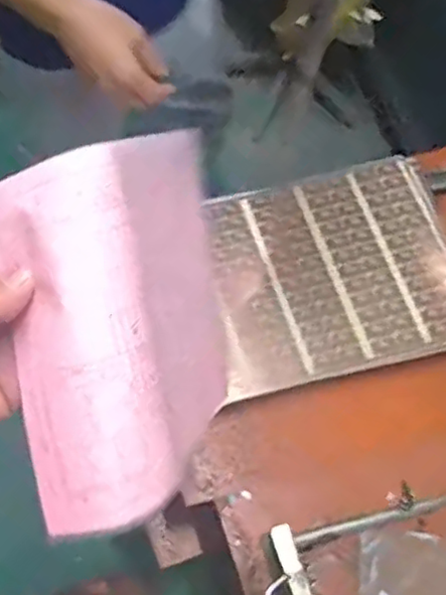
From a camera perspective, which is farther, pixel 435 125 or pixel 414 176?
pixel 435 125

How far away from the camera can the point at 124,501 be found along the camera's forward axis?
37.9 centimetres

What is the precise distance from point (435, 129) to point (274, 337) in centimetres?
91.3

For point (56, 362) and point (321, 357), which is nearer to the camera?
point (56, 362)

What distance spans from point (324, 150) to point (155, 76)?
105.3 centimetres

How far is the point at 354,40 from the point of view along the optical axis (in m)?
1.637

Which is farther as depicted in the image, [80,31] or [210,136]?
[210,136]

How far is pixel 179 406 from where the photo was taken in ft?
1.467

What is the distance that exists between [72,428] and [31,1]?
51.4cm

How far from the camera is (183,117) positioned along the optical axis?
1122mm

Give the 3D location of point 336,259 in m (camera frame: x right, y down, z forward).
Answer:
(0.157, -0.051, 0.970)

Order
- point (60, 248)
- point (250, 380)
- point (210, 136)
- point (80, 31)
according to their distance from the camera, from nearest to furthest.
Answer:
point (60, 248)
point (80, 31)
point (250, 380)
point (210, 136)

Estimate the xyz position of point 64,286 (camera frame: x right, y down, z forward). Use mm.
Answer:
(-88, -6, 357)

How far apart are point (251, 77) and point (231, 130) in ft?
0.454

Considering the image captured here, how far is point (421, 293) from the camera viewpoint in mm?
968

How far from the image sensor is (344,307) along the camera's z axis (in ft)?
3.084

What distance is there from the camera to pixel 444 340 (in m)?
0.921

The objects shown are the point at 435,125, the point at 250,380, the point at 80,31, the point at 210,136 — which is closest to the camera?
the point at 80,31

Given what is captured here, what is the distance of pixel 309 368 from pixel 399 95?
0.977 m

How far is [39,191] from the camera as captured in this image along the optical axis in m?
0.357

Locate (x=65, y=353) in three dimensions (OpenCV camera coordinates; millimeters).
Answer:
(-89, 32, 362)

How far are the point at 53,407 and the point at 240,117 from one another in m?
1.504

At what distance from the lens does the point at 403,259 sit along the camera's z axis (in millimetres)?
980
